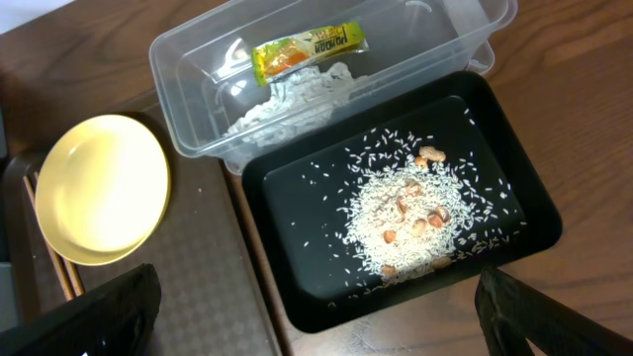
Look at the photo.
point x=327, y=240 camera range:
0.35 m
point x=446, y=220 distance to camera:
0.34 m
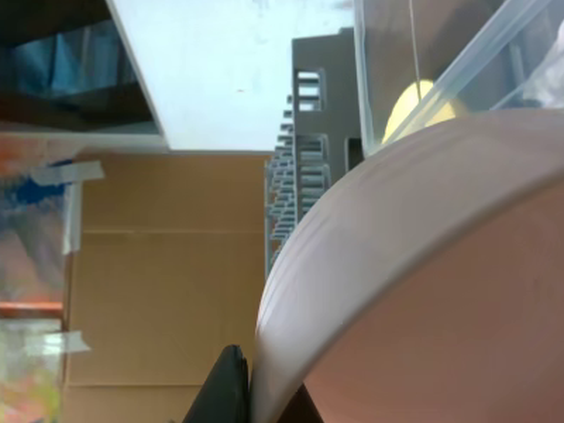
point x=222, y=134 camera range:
1.12 m
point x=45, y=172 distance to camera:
1.15 m
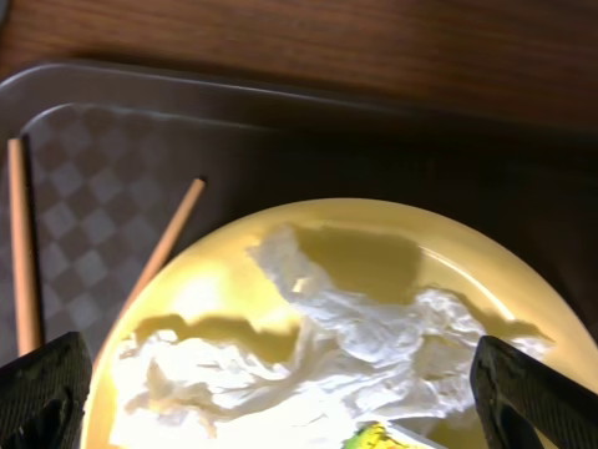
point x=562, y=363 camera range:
0.15 m
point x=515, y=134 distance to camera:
0.16 m
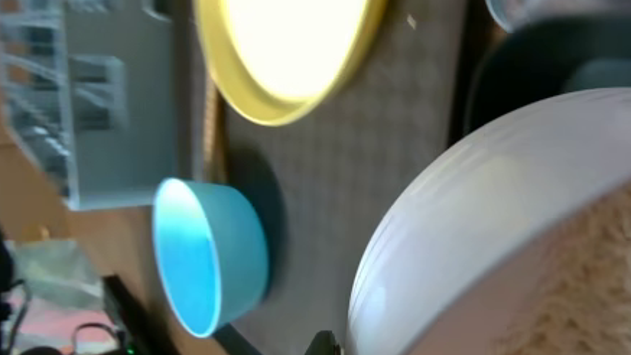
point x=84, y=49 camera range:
0.38 m
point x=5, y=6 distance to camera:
0.73 m
